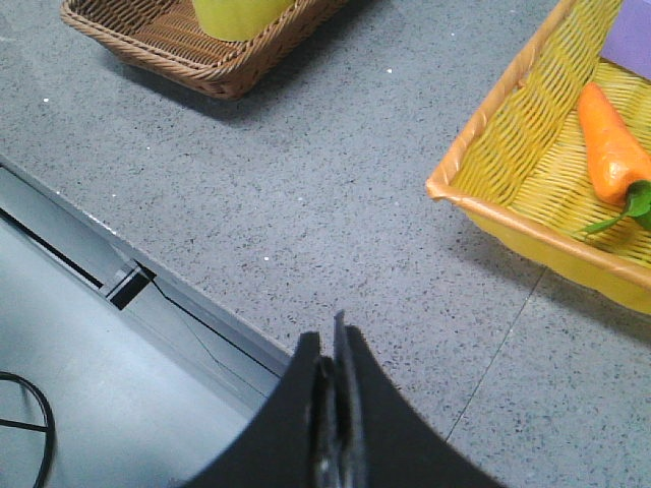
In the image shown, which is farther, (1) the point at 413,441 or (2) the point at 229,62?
(2) the point at 229,62

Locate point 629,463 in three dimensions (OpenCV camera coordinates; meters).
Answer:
(0.170, 0.128, 0.279)

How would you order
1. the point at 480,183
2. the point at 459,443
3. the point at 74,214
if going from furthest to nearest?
the point at 74,214 > the point at 480,183 > the point at 459,443

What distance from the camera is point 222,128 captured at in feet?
1.581

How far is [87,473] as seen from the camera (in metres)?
1.166

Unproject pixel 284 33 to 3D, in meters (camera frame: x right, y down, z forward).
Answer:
(-0.035, -0.185, 0.467)

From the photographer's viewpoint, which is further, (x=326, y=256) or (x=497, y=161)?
(x=326, y=256)

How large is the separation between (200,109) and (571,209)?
348 mm

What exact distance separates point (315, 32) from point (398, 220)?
10.71 inches

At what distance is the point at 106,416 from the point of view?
4.067ft

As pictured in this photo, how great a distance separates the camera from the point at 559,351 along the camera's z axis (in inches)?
12.59

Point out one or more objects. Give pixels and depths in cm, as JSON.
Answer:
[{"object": "tape", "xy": [239, 16], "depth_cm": 51.0}, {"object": "orange carrot", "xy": [608, 150], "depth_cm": 34.7}]

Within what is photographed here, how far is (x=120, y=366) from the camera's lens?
1.314 m

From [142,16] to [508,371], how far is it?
53.7 cm

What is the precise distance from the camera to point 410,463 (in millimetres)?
65

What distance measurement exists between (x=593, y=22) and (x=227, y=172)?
347 mm

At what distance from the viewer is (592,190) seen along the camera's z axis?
1.196 feet

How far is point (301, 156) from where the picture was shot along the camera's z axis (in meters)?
0.448
